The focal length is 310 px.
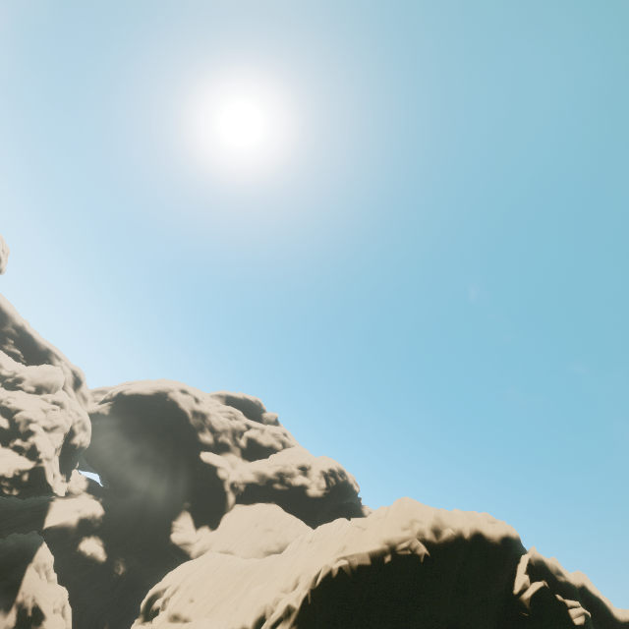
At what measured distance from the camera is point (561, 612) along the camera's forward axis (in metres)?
18.5

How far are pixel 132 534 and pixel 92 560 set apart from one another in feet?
30.6

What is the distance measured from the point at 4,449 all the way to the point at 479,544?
2714 inches

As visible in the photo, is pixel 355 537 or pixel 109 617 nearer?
pixel 355 537

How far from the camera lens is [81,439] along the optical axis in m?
64.8

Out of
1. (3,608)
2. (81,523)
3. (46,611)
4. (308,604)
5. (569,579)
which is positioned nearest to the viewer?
(308,604)

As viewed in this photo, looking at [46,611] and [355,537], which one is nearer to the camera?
[355,537]

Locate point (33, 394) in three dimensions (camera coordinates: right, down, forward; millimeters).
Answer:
(-58550, 16714, 65625)

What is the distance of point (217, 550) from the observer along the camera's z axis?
242 ft

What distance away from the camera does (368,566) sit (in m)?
19.9

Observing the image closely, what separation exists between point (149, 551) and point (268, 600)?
7610cm

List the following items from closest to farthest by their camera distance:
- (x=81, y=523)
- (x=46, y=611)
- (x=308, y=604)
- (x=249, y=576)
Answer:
(x=308, y=604) → (x=249, y=576) → (x=46, y=611) → (x=81, y=523)

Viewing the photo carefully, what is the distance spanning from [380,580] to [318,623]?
14.2 ft

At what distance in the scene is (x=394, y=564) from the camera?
795 inches

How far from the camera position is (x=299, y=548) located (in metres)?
39.4

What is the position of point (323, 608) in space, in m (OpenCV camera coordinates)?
(0.56, 17.53, 18.73)

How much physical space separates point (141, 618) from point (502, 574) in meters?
39.9

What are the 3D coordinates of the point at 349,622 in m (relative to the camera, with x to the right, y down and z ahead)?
(1.99, 17.57, 17.94)

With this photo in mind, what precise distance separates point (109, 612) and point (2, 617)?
99.5ft

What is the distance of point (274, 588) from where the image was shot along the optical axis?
22.4 metres

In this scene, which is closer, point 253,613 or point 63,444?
point 253,613

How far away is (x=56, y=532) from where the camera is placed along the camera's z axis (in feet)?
218

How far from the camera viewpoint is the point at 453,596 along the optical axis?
19922 millimetres
